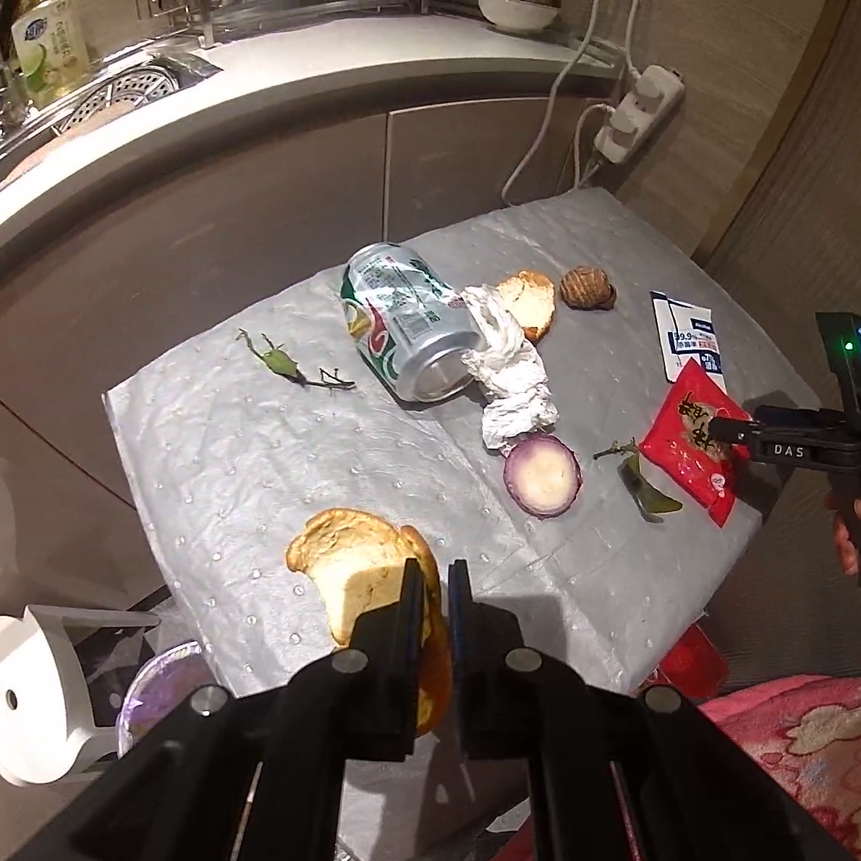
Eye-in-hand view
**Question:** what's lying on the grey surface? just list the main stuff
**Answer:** can, tissue, onion piece, peel, leafy sprigs, bread-like piece, round brown thing, red packet, white and blue packet

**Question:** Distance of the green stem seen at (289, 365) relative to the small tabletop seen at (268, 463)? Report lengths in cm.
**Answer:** 7 cm

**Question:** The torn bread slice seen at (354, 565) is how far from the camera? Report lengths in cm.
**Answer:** 13 cm

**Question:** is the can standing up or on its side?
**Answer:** on its side

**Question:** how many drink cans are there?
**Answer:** there's just one drink can.

